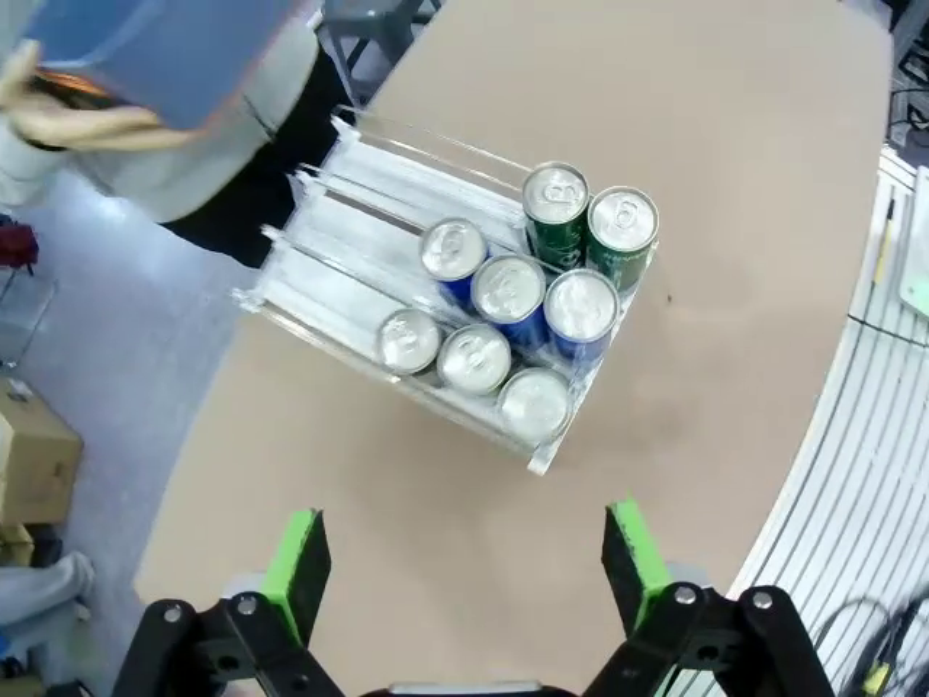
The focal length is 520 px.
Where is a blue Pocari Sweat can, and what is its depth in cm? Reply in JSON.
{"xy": [582, 301], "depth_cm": 35.5}
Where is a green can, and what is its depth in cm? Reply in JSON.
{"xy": [624, 214], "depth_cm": 36.0}
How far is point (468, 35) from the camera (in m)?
0.575
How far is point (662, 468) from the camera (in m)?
0.461
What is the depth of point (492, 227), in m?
0.522
